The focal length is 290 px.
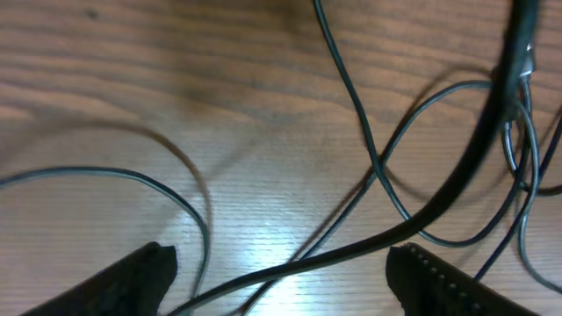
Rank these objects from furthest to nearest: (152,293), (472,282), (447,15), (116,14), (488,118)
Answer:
(488,118)
(447,15)
(116,14)
(152,293)
(472,282)

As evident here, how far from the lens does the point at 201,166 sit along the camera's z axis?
7.57 inches

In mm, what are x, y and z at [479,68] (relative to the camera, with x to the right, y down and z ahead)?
(146, -67, 210)

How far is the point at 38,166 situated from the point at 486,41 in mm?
316

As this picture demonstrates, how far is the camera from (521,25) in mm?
208

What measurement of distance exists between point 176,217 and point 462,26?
0.243 metres

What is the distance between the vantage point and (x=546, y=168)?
23.8 centimetres

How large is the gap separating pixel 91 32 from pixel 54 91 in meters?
0.042

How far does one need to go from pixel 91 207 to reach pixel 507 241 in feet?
1.098

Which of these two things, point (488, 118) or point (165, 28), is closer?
point (165, 28)

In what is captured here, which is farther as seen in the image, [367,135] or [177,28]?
[367,135]

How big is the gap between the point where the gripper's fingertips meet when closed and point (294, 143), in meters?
0.114

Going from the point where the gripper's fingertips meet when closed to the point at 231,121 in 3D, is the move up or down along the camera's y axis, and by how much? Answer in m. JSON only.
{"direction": "up", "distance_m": 0.058}

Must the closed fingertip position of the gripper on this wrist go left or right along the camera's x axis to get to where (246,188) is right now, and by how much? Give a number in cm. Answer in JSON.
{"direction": "left", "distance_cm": 2.5}

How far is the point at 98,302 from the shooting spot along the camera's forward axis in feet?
0.207

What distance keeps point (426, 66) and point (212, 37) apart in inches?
5.86

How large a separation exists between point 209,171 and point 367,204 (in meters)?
0.121

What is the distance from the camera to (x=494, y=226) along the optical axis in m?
0.245

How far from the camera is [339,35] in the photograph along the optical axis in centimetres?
18.9

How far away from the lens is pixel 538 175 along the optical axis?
0.768 ft

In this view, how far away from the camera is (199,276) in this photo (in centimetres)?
21.0

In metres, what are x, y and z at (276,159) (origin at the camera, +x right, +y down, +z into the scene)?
(-0.005, 0.001, 0.200)

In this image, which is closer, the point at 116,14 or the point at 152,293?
the point at 152,293

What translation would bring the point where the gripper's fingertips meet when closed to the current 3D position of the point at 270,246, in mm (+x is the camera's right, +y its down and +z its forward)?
(-8, 32, 119)

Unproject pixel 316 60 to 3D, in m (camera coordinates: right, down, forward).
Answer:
(0.022, -0.065, 0.190)

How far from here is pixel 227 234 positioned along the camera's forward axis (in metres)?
0.206

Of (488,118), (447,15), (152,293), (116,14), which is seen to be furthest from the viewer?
(488,118)
